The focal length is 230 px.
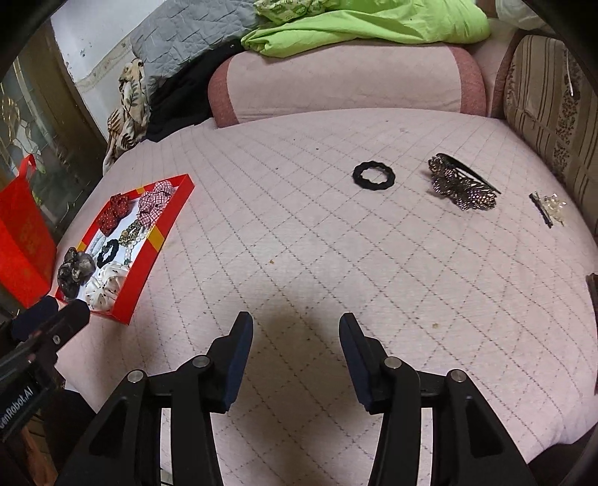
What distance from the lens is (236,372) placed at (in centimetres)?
8.1

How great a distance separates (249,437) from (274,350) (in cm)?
7.8

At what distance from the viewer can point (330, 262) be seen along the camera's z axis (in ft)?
0.714

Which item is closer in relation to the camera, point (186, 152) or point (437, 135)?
point (437, 135)

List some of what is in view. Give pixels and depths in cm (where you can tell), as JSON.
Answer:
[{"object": "pink bolster", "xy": [344, 84], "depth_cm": 43.1}, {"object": "black hair tie", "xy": [373, 176]}, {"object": "dark ornate hair clip", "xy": [461, 184], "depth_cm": 19.8}, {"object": "red-rimmed tray", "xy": [138, 274], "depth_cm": 24.0}, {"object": "small clear-beaded clip", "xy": [549, 208]}, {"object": "green cloth", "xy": [369, 24]}]

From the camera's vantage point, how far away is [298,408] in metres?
0.144

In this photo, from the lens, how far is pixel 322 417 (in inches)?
5.38

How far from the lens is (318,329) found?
0.592 feet

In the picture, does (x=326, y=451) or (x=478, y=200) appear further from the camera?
(x=478, y=200)

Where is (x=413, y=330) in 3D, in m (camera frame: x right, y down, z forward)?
(0.094, 0.058, 0.160)

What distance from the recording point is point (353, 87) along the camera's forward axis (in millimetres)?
430

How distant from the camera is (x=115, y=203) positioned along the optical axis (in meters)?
0.350

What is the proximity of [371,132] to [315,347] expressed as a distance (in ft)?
1.192

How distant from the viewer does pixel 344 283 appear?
201mm

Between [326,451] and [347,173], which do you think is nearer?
[326,451]

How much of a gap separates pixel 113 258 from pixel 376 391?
1.304ft

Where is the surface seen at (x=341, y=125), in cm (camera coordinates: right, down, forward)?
(9.0, -25.8, 38.7)

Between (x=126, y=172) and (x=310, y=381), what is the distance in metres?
0.762
